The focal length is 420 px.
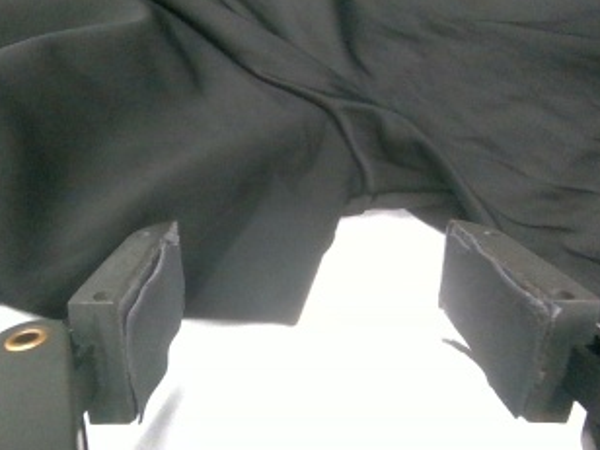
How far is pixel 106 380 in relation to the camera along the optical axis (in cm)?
6.6

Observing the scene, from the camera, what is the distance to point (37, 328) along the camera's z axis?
0.213 feet

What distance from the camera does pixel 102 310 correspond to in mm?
65

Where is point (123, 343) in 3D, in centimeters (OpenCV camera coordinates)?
(-2.9, 2.0, 6.8)

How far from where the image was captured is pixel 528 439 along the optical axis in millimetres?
135

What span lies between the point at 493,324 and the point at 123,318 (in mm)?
67

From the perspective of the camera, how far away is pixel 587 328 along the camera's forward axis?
0.070m

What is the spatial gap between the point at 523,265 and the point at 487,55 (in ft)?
0.666

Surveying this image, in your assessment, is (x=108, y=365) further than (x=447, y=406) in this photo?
No

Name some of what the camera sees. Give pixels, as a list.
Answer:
- black trousers (267,137)

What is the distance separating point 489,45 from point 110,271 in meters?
0.245

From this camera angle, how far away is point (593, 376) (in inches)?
2.61

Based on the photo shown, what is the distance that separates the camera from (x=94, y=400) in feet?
0.218

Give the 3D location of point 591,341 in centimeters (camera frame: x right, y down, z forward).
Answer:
(4.6, 1.9, 7.1)

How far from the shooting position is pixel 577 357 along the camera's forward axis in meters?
0.069

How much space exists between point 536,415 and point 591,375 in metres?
0.013

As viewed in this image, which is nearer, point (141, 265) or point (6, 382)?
point (6, 382)
